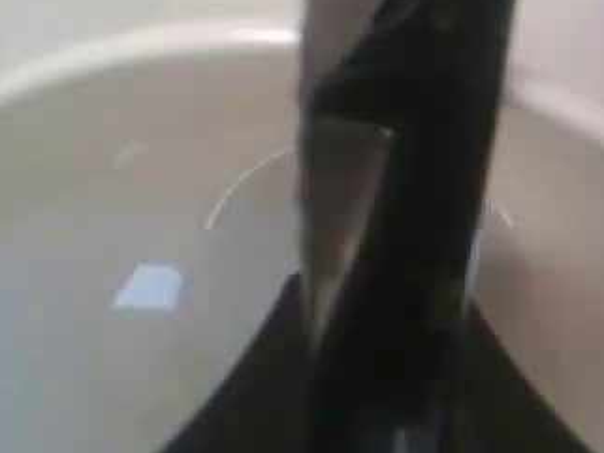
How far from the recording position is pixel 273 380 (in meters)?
0.102

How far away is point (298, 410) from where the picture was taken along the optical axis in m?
0.095

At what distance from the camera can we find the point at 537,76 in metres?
0.132

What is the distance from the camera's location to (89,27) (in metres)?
0.145

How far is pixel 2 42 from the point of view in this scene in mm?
149

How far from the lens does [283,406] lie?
96 mm

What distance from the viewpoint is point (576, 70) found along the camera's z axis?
0.135m
